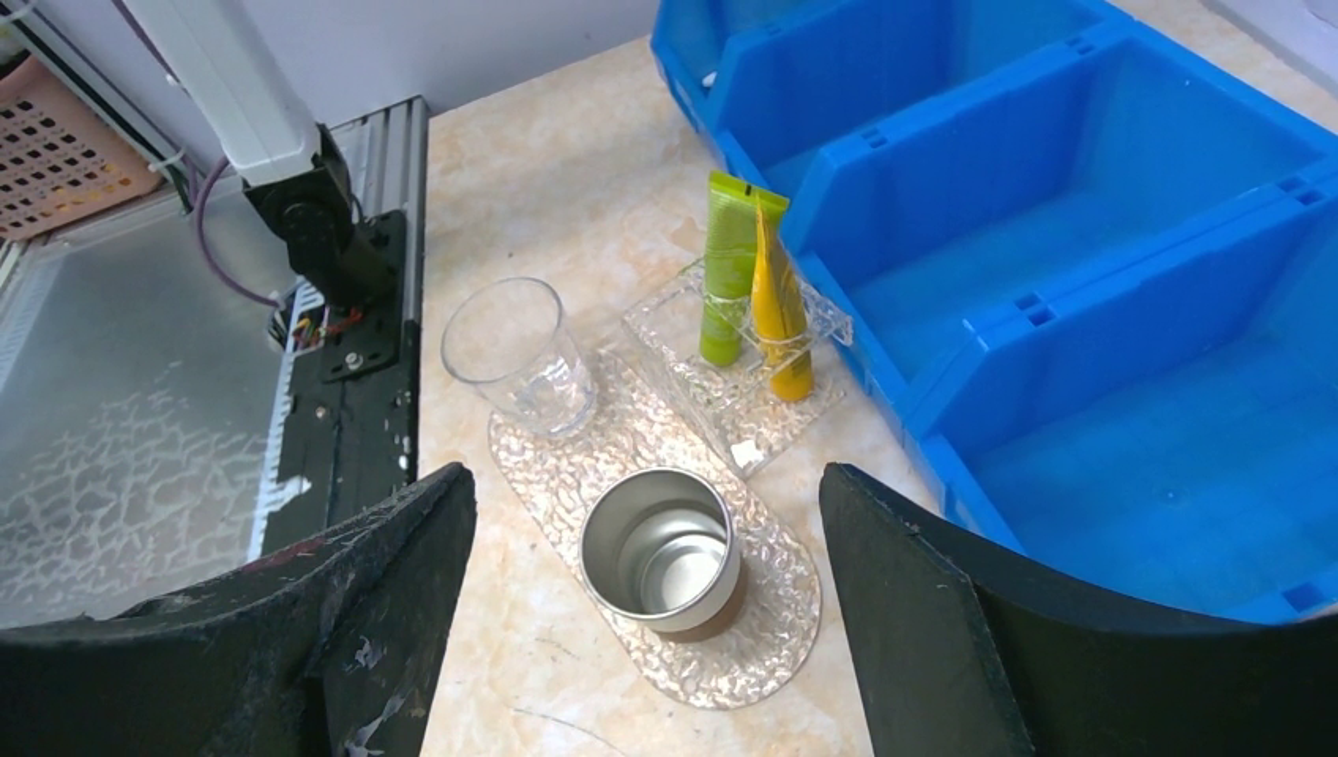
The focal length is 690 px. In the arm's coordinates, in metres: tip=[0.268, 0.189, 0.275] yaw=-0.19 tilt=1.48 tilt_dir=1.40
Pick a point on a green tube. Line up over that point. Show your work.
Green tube: pixel (736, 197)
Where the gripper would land: (772, 698)
Offset right in the picture ≈ 0.015 m, after correcting for the viewing angle (in raw pixels, the point is left of the landing spot)
Offset up in the picture ≈ 0.221 m
Picture right, in the arm's axes = (cos(yaw), sin(yaw)) = (cos(-0.19), sin(-0.19)) = (0.982, -0.189)
Picture up, in the arm's axes = (-sin(yaw), cos(yaw)) = (0.189, 0.982)
Move = offset right × picture right + offset up × picture up = 0.015 × (0.982, -0.189) + 0.221 × (0.189, 0.982) = (0.056, 0.214) m
Goal = tip + move = (0.268, 0.189) + (0.056, 0.214) = (0.324, 0.403) m
Distance to move = √(0.056² + 0.214²) = 0.221 m
Lined up before moving (within 0.02 m)? 0.221 ≥ 0.02, so no
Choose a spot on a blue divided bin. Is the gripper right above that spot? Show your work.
Blue divided bin: pixel (1127, 425)
Where the gripper would land: (772, 698)
Offset right in the picture ≈ 0.214 m
Offset up in the picture ≈ 0.132 m
Picture right, in the arm's axes = (cos(yaw), sin(yaw)) = (cos(-0.19), sin(-0.19)) = (0.982, -0.189)
Picture up, in the arm's axes = (-sin(yaw), cos(yaw)) = (0.189, 0.982)
Move = offset right × picture right + offset up × picture up = 0.214 × (0.982, -0.189) + 0.132 × (0.189, 0.982) = (0.235, 0.089) m
Goal = tip + move = (0.268, 0.189) + (0.235, 0.089) = (0.503, 0.278) m
Distance to move = √(0.235² + 0.089²) = 0.251 m
Lined up (within 0.02 m)? 0.251 ≥ 0.02, so no
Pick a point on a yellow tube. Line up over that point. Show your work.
Yellow tube: pixel (778, 298)
Where the gripper would land: (772, 698)
Offset right in the picture ≈ 0.030 m
Offset up in the picture ≈ 0.179 m
Picture right, in the arm's axes = (cos(yaw), sin(yaw)) = (cos(-0.19), sin(-0.19)) = (0.982, -0.189)
Picture up, in the arm's axes = (-sin(yaw), cos(yaw)) = (0.189, 0.982)
Move = offset right × picture right + offset up × picture up = 0.030 × (0.982, -0.189) + 0.179 × (0.189, 0.982) = (0.063, 0.170) m
Goal = tip + move = (0.268, 0.189) + (0.063, 0.170) = (0.331, 0.359) m
Distance to move = √(0.063² + 0.170²) = 0.181 m
Lined up before moving (within 0.02 m)? 0.181 ≥ 0.02, so no
